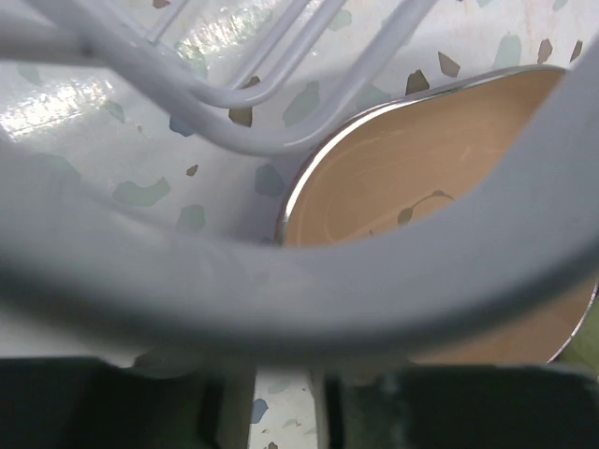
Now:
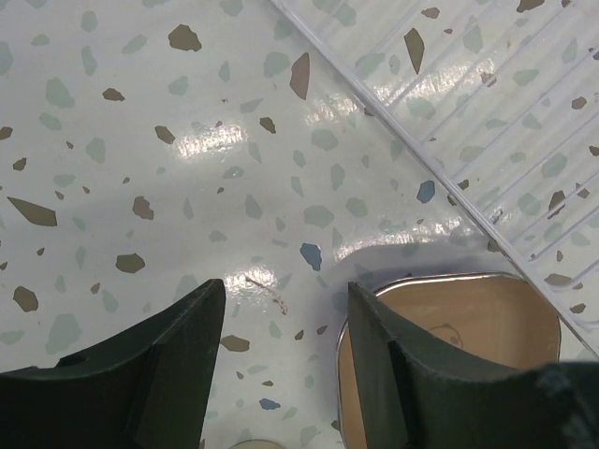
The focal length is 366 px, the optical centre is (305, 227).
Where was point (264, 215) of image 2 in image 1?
out of view
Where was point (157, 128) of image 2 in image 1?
out of view
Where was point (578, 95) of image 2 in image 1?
out of view
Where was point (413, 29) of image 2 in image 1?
out of view
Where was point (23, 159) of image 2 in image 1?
out of view
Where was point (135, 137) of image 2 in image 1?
out of view
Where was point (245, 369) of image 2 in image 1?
out of view
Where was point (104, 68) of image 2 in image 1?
out of view
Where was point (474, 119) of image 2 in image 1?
out of view
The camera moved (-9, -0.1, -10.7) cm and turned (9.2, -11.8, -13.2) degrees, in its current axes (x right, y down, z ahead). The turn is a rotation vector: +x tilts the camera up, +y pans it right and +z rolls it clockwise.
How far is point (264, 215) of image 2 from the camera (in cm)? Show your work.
Match in image 1: out of view, so can't triangulate
Depth ≈ 24.5 cm
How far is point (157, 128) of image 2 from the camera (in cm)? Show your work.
Match in image 1: out of view, so can't triangulate
Depth ≈ 22.9 cm
